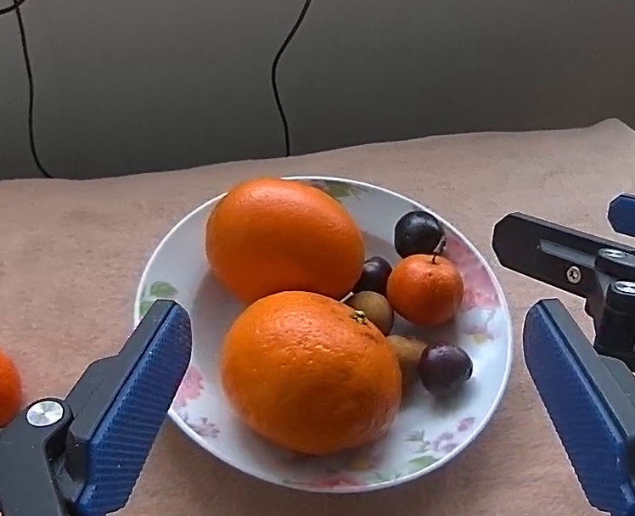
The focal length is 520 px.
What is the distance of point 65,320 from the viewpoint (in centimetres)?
25.4

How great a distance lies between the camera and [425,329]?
10.38 inches

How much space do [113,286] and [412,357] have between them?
0.161m

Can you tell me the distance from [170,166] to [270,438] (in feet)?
1.186

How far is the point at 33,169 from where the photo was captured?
0.446 meters

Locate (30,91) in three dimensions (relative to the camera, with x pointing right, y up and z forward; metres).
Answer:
(-0.251, 0.132, 0.387)

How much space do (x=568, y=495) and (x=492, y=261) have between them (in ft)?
0.502

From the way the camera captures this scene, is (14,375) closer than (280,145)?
Yes

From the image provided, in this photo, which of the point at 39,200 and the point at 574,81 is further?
the point at 574,81

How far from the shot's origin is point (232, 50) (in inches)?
16.65

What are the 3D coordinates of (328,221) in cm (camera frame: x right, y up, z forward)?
(0.5, 1.6, 23.7)

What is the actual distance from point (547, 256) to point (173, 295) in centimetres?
17.3

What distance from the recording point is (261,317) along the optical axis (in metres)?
0.198

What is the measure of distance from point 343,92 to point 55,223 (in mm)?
306

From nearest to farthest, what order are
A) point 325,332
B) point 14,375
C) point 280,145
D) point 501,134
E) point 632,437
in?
point 632,437 < point 325,332 < point 14,375 < point 501,134 < point 280,145

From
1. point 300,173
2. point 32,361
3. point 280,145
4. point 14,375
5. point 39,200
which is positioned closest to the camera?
point 14,375

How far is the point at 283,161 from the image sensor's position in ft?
1.181

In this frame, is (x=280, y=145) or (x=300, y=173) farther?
(x=280, y=145)

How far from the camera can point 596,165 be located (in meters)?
0.395

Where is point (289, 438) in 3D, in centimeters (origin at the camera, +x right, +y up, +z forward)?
(-1.1, -6.8, 18.7)

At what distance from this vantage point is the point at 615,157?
407 millimetres

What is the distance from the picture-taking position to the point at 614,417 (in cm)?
7.2

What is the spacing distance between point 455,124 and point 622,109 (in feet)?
1.000
